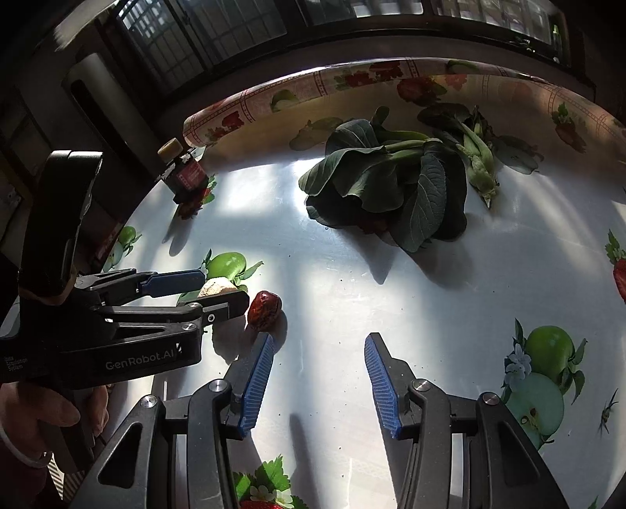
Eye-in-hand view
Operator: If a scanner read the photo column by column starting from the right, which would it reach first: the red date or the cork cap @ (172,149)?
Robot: the red date
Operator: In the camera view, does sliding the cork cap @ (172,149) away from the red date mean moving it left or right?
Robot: left
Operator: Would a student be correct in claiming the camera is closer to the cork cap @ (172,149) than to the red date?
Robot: no
